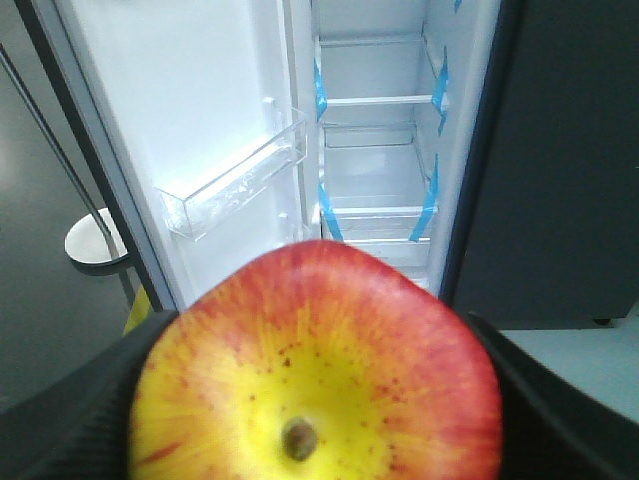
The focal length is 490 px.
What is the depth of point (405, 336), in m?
0.089
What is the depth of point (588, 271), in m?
1.212
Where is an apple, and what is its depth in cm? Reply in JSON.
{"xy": [318, 367], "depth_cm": 8.7}
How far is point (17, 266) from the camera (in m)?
1.665
